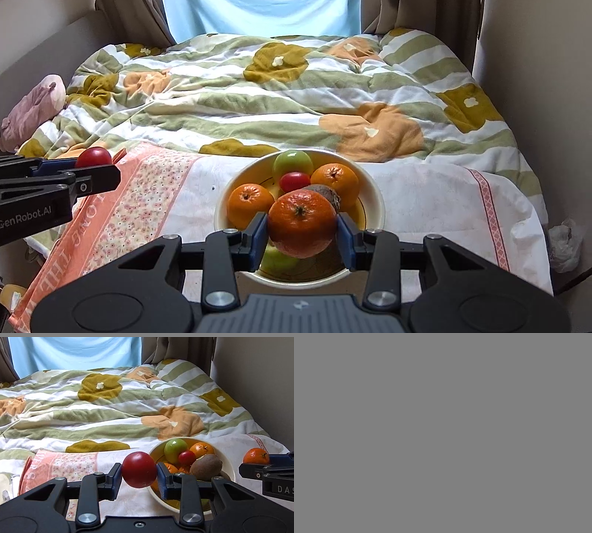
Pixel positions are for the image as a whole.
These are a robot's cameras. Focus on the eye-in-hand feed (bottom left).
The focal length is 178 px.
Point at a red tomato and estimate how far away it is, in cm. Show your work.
Position in the image: (139, 469)
Edges: (135, 452), (142, 487)
Size in pixels = √((142 - 135)² + (487 - 452)²) = 36 px
Actual size ≈ 3.0 cm
Distance from the camera = focal length · actual size / size in pixels = 178 · 3.0 / 36 = 14.8 cm
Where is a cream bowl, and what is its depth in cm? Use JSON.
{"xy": [229, 471], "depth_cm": 34.1}
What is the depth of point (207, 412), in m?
0.841
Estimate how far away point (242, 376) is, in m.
1.059
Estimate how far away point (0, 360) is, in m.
1.031
